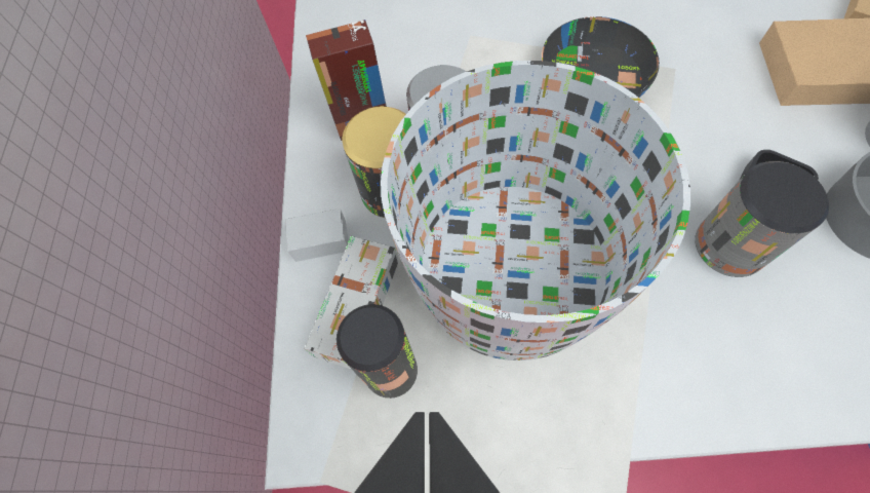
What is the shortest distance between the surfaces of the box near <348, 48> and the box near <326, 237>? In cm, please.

around 11.2 cm

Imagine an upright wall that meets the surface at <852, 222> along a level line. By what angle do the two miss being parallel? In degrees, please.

around 3°

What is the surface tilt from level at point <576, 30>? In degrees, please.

around 71°

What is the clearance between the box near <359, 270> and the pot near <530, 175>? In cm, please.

around 1.7 cm

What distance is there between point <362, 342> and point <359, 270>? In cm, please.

around 14.2 cm

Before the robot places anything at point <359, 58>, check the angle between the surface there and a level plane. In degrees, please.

around 90°

